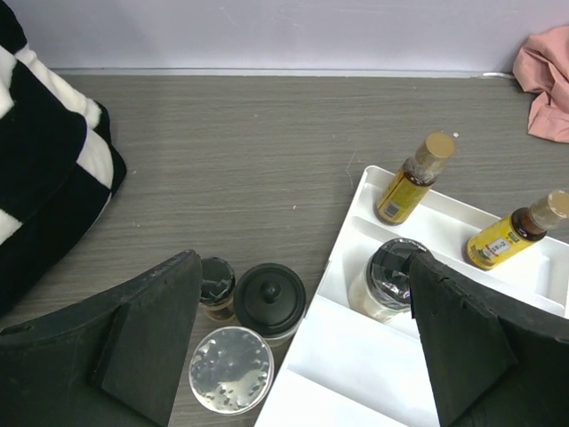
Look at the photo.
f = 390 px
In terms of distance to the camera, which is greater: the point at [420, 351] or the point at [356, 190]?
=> The point at [356, 190]
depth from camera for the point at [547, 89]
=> 550 mm
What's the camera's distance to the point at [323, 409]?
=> 385 mm
